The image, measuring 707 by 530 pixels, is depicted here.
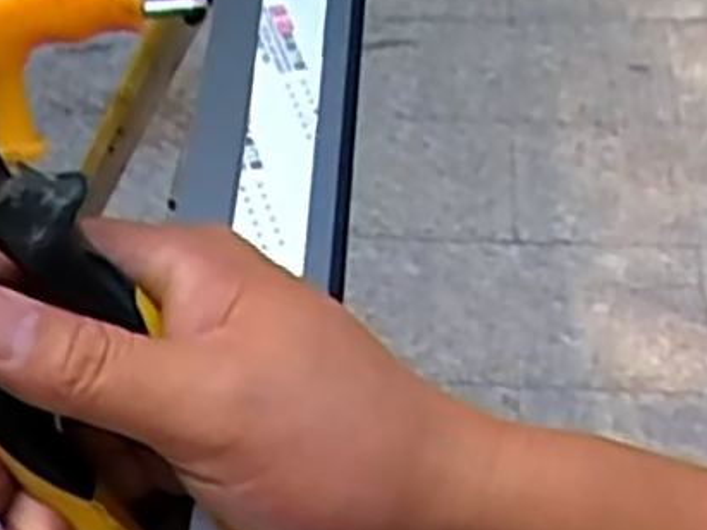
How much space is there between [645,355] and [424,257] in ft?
1.573

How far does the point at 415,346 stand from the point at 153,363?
74.85 inches

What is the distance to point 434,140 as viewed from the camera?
2836 mm

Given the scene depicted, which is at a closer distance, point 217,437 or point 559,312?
point 217,437

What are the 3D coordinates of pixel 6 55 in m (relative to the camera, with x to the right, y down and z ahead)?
(-0.088, -0.053, 0.307)

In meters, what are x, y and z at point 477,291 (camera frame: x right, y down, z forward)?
(0.228, 0.050, 2.283)

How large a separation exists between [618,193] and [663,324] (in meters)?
0.551

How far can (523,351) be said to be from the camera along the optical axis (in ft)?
7.076

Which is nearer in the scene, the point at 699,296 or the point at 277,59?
the point at 277,59

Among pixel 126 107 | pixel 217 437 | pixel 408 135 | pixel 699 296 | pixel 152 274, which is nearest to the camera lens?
pixel 217 437

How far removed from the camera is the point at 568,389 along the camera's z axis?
206.3 cm

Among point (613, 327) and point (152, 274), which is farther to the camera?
point (613, 327)

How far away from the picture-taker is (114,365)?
294 mm

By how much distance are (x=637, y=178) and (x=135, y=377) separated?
2607 mm

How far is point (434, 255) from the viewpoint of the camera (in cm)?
240.4

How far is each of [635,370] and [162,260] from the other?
1.856 metres

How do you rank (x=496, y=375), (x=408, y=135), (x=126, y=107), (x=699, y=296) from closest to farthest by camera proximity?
(x=126, y=107)
(x=496, y=375)
(x=699, y=296)
(x=408, y=135)

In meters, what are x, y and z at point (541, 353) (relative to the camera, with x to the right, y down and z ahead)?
(0.323, 0.154, 2.142)

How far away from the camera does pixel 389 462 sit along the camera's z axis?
311 mm

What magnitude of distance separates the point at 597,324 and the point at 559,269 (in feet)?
0.711

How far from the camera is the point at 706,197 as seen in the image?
278.8 centimetres

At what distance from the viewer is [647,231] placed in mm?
2532

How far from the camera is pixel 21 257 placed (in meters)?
0.302
